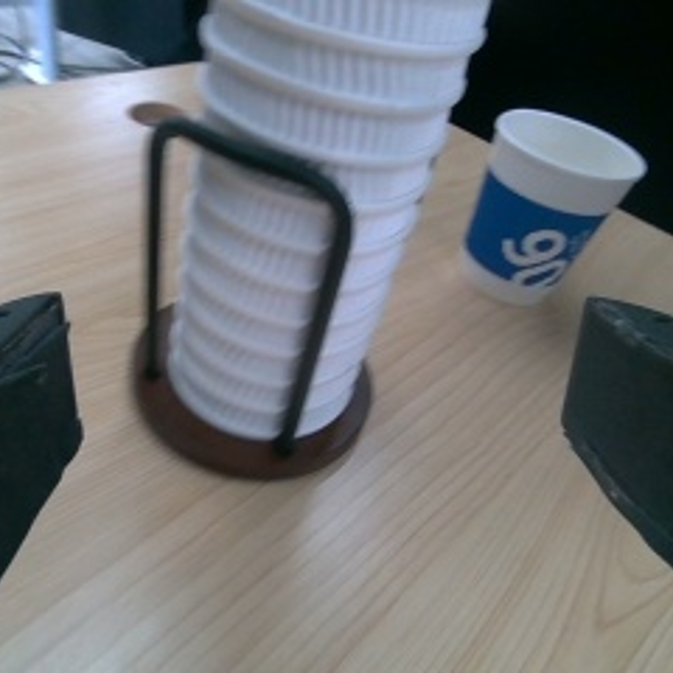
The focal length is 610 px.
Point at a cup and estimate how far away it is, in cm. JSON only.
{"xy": [562, 175], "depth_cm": 29.8}
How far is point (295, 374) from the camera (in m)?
0.210
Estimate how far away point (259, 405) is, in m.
0.227
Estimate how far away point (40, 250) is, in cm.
31.8
